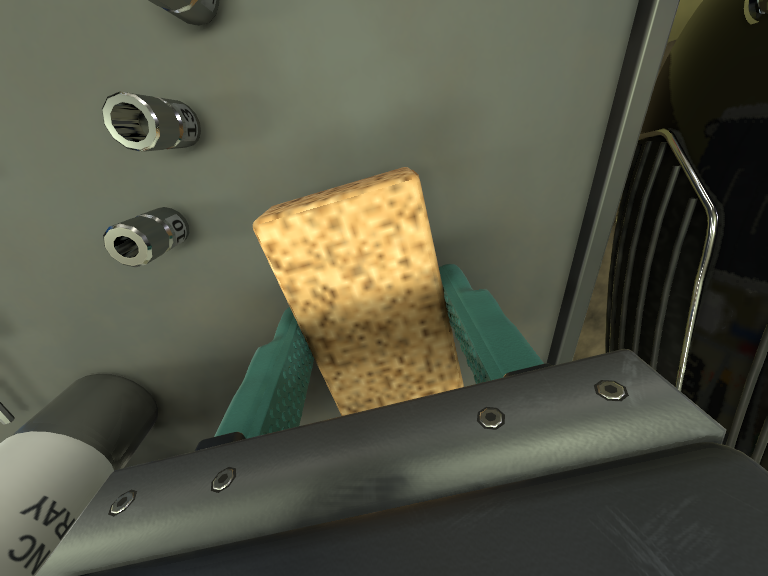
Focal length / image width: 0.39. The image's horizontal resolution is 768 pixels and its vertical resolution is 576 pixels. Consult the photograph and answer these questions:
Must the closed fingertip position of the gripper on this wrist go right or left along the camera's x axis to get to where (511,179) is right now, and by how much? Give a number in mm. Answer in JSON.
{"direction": "right", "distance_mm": 76}

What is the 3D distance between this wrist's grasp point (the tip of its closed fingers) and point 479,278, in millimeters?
85

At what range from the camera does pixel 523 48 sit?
152 mm

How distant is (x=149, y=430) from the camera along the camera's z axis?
9.13 inches

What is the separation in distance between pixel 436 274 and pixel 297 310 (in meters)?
0.057

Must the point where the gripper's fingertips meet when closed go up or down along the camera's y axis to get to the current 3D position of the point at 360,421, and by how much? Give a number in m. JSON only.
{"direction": "down", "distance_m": 0.019}

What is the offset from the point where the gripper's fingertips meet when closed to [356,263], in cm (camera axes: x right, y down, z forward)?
(-0.6, -1.6, -3.2)

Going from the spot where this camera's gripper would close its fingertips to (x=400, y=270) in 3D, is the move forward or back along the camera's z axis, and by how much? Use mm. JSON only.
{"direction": "back", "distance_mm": 30}

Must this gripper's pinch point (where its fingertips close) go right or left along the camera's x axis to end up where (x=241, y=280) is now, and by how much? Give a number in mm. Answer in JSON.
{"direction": "left", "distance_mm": 83}

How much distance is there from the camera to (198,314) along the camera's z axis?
206 millimetres

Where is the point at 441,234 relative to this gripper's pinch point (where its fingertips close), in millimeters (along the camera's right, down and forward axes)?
(39, -39, 38)

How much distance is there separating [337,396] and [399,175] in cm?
10.2

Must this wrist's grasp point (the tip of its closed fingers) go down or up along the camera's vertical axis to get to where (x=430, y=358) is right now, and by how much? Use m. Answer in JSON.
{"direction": "down", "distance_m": 0.024}

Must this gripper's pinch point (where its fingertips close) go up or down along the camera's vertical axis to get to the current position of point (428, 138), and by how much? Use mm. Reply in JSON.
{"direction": "up", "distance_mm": 85}

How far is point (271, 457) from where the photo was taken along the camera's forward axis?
0.200 ft

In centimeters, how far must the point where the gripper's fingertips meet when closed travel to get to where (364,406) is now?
5.0

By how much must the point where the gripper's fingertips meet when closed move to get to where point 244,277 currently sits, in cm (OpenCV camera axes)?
(-8.1, -1.4, 4.4)

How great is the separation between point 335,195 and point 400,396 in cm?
9.6

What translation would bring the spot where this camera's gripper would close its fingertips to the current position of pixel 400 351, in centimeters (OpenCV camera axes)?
(1.2, 2.1, -1.3)

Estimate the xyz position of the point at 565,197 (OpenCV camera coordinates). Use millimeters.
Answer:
(105, -52, 185)
